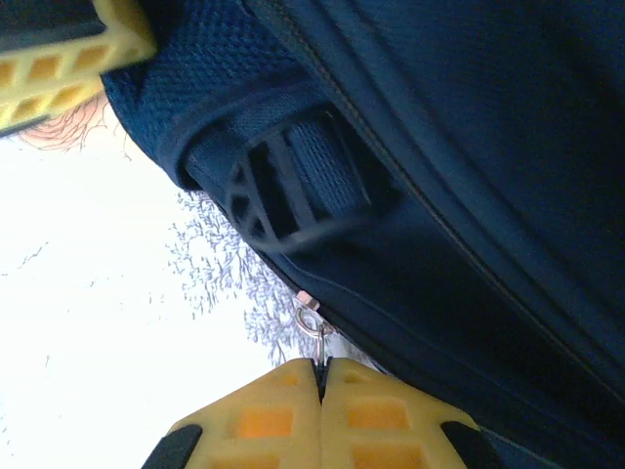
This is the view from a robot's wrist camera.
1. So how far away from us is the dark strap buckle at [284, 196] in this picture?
91 mm.
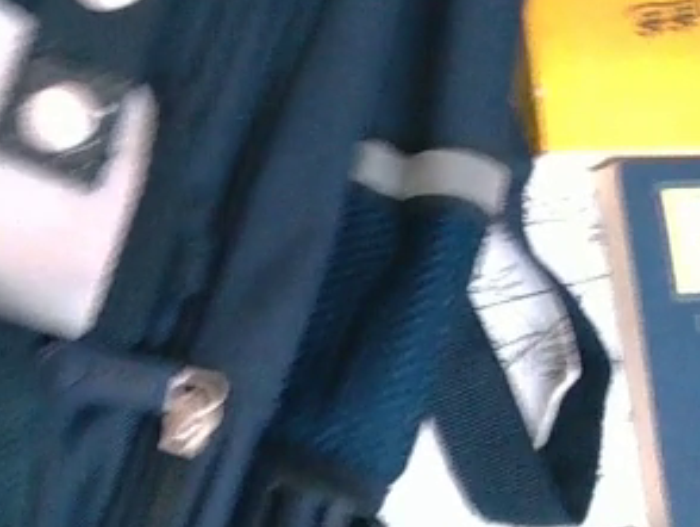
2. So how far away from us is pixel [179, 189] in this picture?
201 mm.
